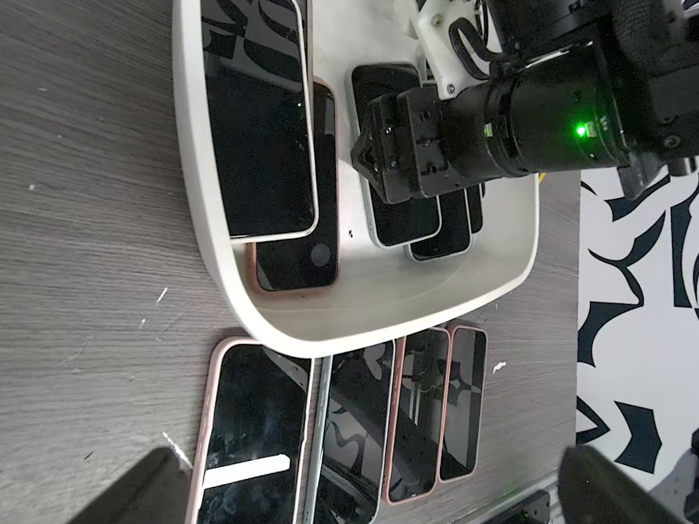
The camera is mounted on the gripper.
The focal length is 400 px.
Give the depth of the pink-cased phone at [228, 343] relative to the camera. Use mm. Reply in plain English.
Close to 257 mm.
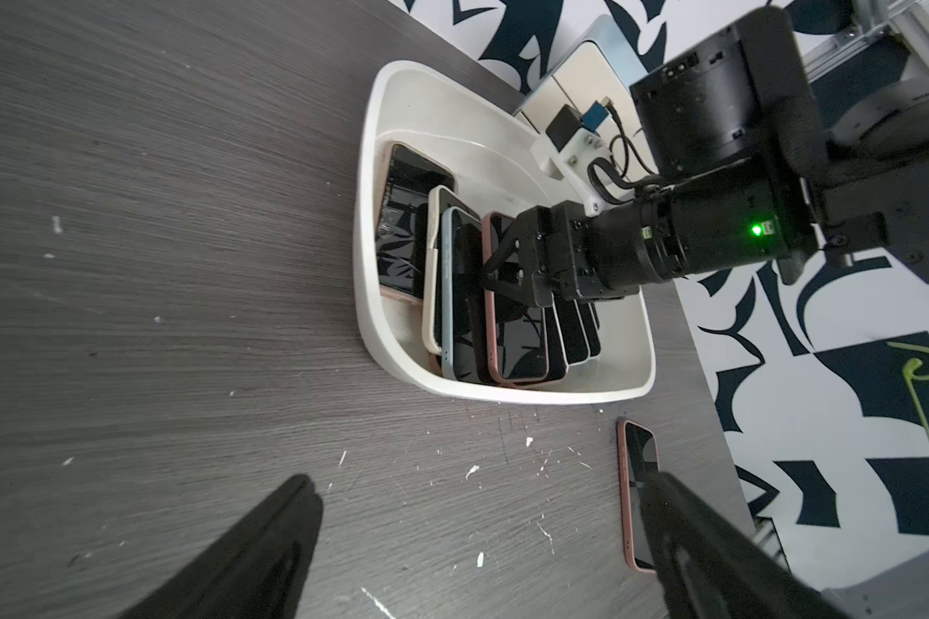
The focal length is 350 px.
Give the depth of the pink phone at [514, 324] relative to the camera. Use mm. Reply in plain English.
Close to 324 mm.
